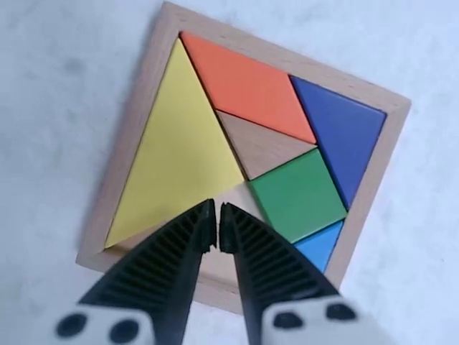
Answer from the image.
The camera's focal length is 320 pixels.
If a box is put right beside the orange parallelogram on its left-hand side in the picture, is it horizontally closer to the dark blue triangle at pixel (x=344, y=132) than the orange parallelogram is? no
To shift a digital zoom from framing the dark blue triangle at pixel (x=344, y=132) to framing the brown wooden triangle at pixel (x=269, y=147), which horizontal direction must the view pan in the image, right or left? left
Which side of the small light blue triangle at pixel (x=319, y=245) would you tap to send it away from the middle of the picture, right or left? left
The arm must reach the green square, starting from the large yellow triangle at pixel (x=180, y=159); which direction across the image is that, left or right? right
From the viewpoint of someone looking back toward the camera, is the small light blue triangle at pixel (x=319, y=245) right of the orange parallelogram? no
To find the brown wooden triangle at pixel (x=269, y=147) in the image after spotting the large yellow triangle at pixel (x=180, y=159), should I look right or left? right
